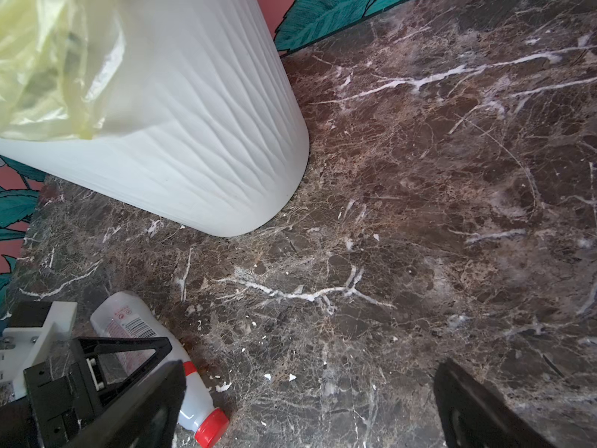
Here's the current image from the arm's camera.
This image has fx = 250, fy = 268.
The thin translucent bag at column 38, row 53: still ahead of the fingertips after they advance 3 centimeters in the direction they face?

yes

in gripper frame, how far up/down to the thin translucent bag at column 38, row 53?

10.3 centimeters up

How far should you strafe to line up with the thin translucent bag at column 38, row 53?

11.4 centimeters to the left

